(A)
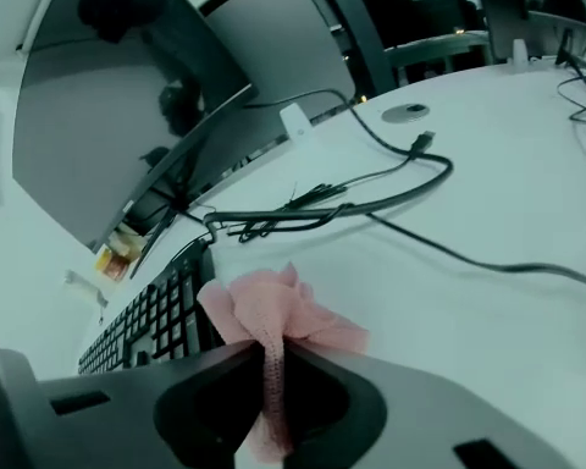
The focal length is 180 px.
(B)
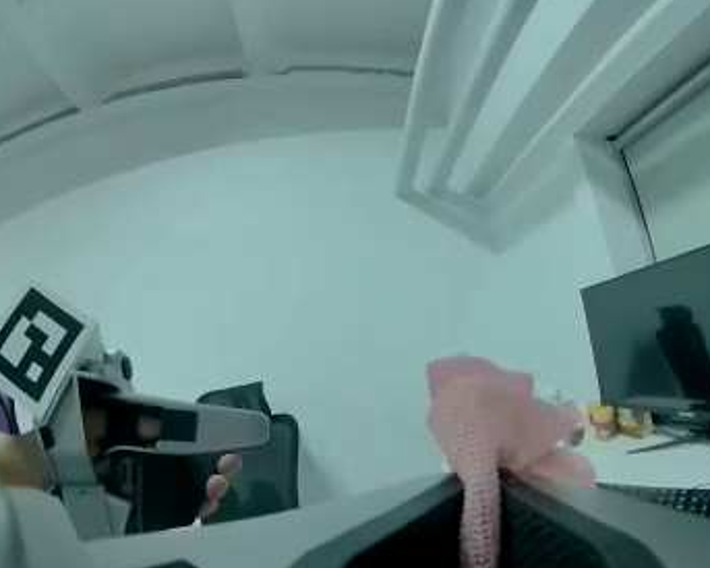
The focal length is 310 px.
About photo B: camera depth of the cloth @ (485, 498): 7.4 cm
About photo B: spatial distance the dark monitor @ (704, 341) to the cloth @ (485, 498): 67.9 cm
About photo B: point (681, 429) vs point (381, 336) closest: point (681, 429)
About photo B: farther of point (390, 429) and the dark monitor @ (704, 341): point (390, 429)
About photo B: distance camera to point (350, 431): 149.9 cm
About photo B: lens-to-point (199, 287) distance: 170.5 cm
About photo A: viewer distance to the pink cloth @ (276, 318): 9.3 cm
